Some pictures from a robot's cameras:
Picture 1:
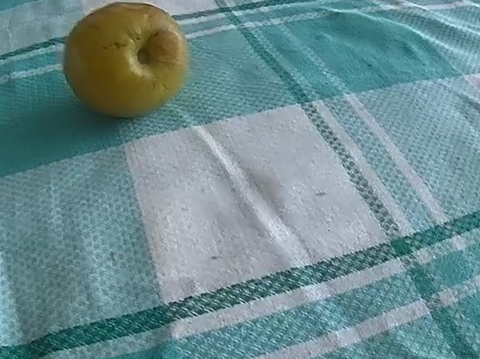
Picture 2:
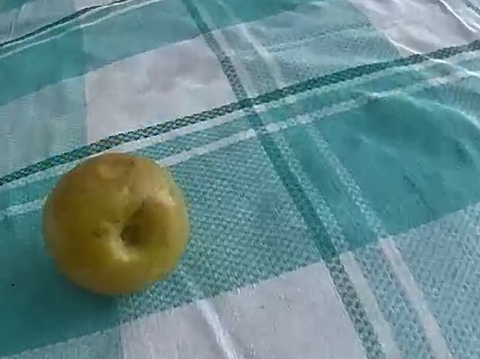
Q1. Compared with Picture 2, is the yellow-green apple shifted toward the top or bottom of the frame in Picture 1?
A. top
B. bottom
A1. A

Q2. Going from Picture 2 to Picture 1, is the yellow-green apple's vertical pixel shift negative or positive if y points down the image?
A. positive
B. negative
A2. B

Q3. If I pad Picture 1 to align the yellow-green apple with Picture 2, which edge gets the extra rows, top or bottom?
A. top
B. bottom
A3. A

